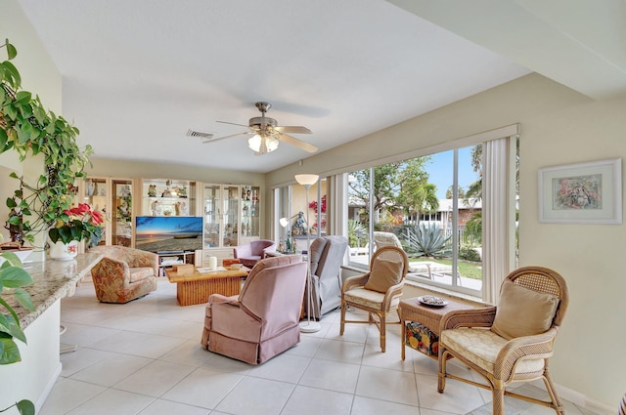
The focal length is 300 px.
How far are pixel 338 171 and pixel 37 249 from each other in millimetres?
3746

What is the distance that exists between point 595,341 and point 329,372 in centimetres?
197

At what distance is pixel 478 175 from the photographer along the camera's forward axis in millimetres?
3051

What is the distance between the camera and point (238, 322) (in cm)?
270

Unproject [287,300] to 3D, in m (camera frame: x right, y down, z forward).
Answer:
(-0.24, 0.88, 2.82)

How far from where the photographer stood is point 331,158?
202 inches

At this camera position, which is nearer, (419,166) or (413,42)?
(413,42)

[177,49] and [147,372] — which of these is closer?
[177,49]

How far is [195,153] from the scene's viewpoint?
5.59 metres

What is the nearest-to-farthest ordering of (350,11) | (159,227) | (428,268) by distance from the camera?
(350,11)
(428,268)
(159,227)

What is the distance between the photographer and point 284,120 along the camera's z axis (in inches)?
143

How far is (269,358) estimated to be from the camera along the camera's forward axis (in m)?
2.76

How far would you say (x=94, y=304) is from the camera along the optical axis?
14.6ft

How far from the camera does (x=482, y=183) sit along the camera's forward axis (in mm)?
2861

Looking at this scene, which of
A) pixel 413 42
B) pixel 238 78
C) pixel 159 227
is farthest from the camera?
pixel 159 227

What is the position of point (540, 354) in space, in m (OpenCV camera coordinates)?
(1.44, 0.94, 1.90)

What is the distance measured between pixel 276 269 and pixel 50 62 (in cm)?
227

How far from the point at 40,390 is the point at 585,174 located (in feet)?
13.5

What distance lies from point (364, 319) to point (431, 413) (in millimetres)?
1903

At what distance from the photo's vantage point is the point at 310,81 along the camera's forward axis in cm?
258

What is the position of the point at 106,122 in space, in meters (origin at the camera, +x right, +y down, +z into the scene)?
(-2.58, -1.06, 3.73)

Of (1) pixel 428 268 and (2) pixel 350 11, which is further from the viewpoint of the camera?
(1) pixel 428 268

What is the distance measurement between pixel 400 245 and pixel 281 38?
116 inches
